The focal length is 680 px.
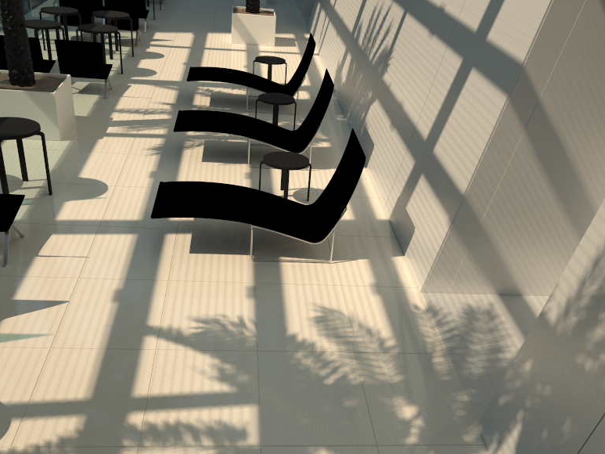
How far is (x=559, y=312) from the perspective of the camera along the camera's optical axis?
4.30m

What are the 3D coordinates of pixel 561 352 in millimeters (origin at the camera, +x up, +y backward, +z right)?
(-781, -4157, 1624)

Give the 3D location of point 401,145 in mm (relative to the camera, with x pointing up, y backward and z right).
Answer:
(979, -8500, 1205)

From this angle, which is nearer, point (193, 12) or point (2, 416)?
point (2, 416)

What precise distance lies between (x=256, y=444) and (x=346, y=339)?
5.05 ft

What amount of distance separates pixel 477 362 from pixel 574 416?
6.00 feet

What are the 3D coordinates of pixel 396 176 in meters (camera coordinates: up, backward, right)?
(0.60, -8.37, 1.14)

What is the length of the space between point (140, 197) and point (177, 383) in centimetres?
360

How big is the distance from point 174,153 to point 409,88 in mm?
3316

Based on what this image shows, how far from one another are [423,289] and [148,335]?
8.82 ft

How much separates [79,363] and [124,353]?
35 cm

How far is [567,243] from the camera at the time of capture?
21.5ft

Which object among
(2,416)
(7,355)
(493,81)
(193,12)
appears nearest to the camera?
(2,416)

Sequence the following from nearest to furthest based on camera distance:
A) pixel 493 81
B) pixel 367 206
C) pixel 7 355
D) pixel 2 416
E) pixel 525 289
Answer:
1. pixel 2 416
2. pixel 7 355
3. pixel 493 81
4. pixel 525 289
5. pixel 367 206

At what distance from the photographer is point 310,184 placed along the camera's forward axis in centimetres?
906

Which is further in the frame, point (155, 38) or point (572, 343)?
point (155, 38)

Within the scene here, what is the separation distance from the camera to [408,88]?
8.77m

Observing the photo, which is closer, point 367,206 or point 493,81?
point 493,81

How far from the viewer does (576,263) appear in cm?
428

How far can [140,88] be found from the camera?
41.1 ft

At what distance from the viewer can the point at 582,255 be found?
4237 millimetres

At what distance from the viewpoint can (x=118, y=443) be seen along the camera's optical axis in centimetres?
451

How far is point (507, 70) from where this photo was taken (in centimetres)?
607
